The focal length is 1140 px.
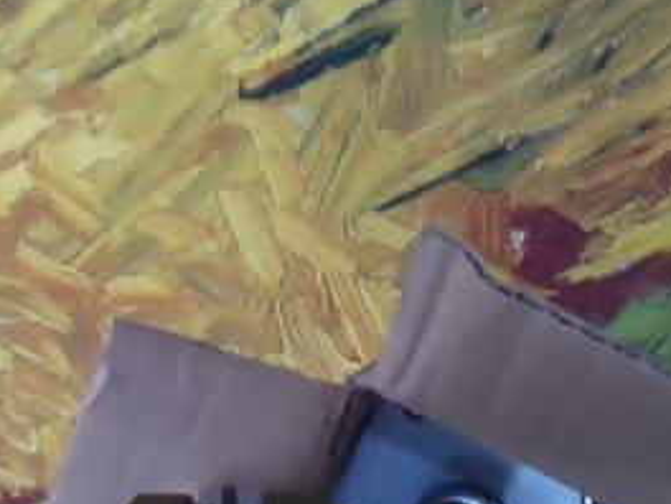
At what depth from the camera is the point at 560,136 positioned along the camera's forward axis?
1.274 ft

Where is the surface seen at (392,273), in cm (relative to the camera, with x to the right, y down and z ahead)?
(2.0, 0.7, 40.0)

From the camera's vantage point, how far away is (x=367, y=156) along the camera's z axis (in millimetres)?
401

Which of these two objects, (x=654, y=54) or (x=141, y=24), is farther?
(x=141, y=24)

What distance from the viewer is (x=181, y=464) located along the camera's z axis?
0.809 feet

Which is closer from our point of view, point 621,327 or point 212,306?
point 621,327

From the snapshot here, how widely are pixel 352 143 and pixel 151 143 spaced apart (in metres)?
0.075

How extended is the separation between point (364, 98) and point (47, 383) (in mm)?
159

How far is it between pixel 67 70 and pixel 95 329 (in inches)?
3.85

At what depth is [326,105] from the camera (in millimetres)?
403

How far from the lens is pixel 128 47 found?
41.7 cm

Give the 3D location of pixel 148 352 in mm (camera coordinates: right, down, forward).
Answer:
(-40, 21, 242)

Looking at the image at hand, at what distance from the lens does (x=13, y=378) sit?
0.430m

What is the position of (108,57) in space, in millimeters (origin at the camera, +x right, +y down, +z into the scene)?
(-84, -72, 419)

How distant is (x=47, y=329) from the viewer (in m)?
0.427

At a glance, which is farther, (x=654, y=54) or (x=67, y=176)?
(x=67, y=176)

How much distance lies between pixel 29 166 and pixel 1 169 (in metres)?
0.012

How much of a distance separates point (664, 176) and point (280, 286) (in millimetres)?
134

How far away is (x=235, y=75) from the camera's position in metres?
0.410

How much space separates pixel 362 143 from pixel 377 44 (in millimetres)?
35

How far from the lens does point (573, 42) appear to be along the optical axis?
38.7cm
